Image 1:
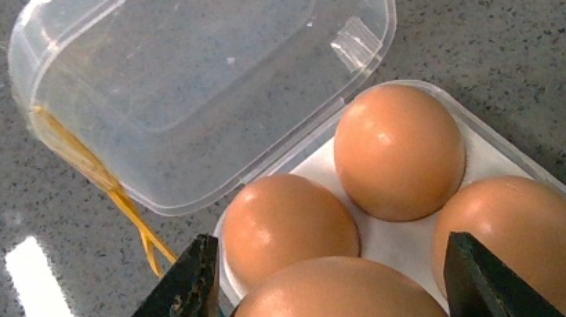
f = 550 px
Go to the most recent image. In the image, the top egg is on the right.
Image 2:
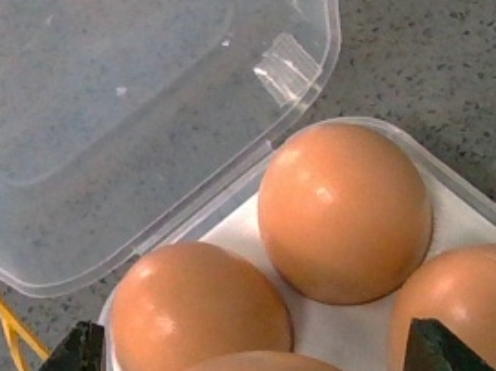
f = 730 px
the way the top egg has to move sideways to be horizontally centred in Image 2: left.
